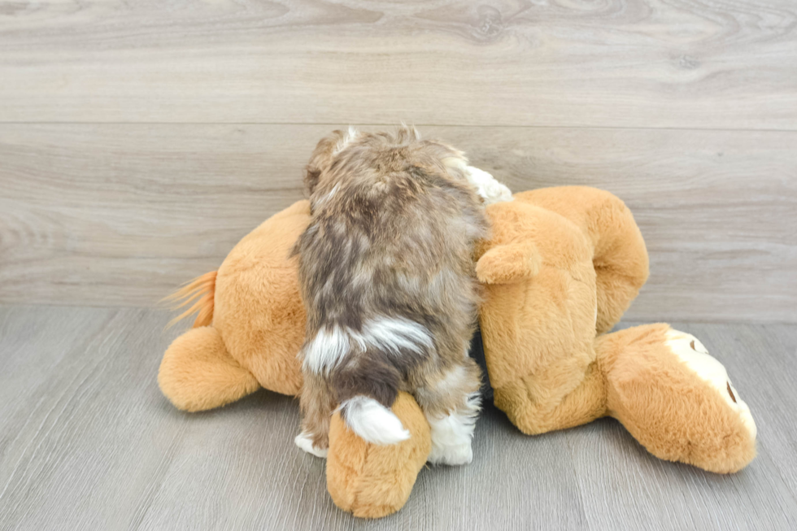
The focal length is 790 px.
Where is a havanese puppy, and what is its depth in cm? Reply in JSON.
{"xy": [392, 288], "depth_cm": 61.4}
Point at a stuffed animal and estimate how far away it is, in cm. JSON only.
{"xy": [524, 346], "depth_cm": 66.9}
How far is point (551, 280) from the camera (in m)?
0.67
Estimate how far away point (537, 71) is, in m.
0.78
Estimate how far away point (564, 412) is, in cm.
70.3
